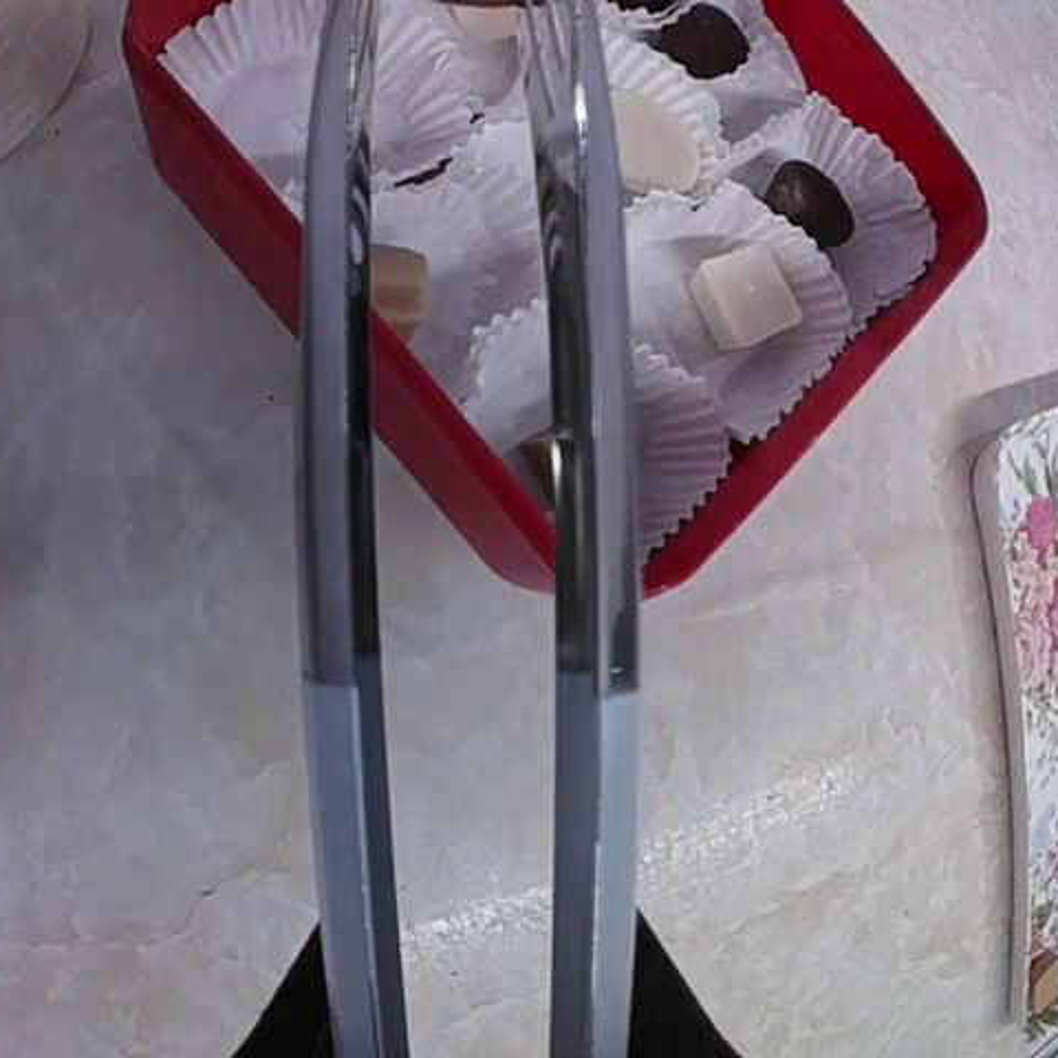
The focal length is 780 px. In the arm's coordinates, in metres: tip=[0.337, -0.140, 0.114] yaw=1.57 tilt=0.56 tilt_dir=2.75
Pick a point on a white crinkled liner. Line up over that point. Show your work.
White crinkled liner: at (891, 252)
Going straight down, the gripper lands at: (381, 749)
Offset right in the image ≈ 0.163 m
Offset up in the image ≈ 0.145 m
Image right, in the arm's axes = (cos(yaw), sin(yaw)) = (cos(1.57), sin(1.57)) = (0.001, 1.000)
Image up, in the arm's axes = (-sin(yaw), cos(yaw)) = (-1.000, 0.001)
Move = offset right × image right + offset up × image up = 0.163 × (0.001, 1.000) + 0.145 × (-1.000, 0.001) = (-0.145, 0.163) m
New position = tip + move = (0.337, -0.140) + (-0.145, 0.163) = (0.192, 0.023) m
Length of the move = √((-0.145)² + 0.163²) = 0.218 m
Already lined up (within 0.02 m)? 0.218 ≥ 0.02, so no
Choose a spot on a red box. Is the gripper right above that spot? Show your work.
Red box: at (234, 203)
Going straight down, the gripper lands at: (381, 749)
Offset right in the image ≈ -0.035 m
Offset up in the image ≈ 0.125 m
Image right, in the arm's axes = (cos(yaw), sin(yaw)) = (cos(1.57), sin(1.57)) = (0.001, 1.000)
Image up, in the arm's axes = (-sin(yaw), cos(yaw)) = (-1.000, 0.001)
Move = offset right × image right + offset up × image up = -0.035 × (0.001, 1.000) + 0.125 × (-1.000, 0.001) = (-0.125, -0.035) m
New position = tip + move = (0.337, -0.140) + (-0.125, -0.035) = (0.212, -0.175) m
Length of the move = √((-0.125)² + (-0.035)²) = 0.130 m
Lined up (within 0.02 m)? 0.130 ≥ 0.02, so no
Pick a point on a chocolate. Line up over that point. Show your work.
Chocolate: at (803, 192)
Going straight down, the gripper lands at: (381, 749)
Offset right in the image ≈ 0.129 m
Offset up in the image ≈ 0.160 m
Image right, in the arm's axes = (cos(yaw), sin(yaw)) = (cos(1.57), sin(1.57)) = (0.001, 1.000)
Image up, in the arm's axes = (-sin(yaw), cos(yaw)) = (-1.000, 0.001)
Move = offset right × image right + offset up × image up = 0.129 × (0.001, 1.000) + 0.160 × (-1.000, 0.001) = (-0.160, 0.129) m
New position = tip + move = (0.337, -0.140) + (-0.160, 0.129) = (0.177, -0.011) m
Length of the move = √((-0.160)² + 0.129²) = 0.206 m
Already lined up (within 0.02 m)? 0.206 ≥ 0.02, so no
